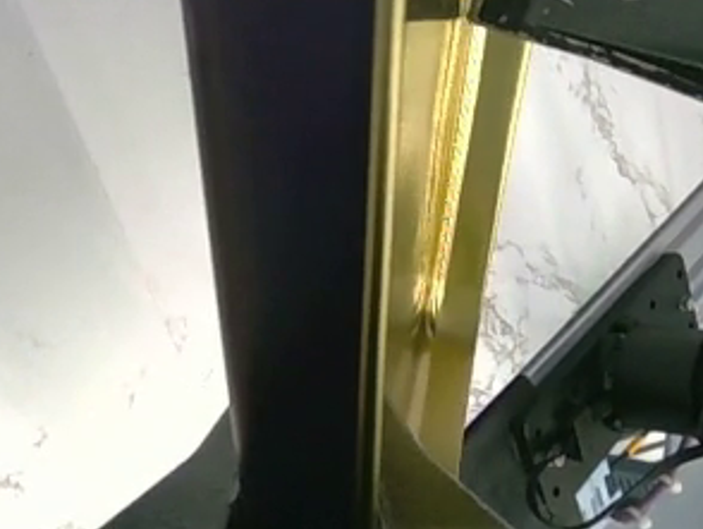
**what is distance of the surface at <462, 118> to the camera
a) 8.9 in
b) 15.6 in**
a)

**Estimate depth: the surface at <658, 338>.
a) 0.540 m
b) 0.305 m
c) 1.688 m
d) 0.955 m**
a)

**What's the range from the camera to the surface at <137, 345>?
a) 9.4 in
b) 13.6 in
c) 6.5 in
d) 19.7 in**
b)

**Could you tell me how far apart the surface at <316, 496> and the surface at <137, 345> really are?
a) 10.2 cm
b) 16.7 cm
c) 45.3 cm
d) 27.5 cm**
d)

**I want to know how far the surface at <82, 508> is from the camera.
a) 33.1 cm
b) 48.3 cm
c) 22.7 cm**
a)

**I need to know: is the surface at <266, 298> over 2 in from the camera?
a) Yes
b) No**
a)

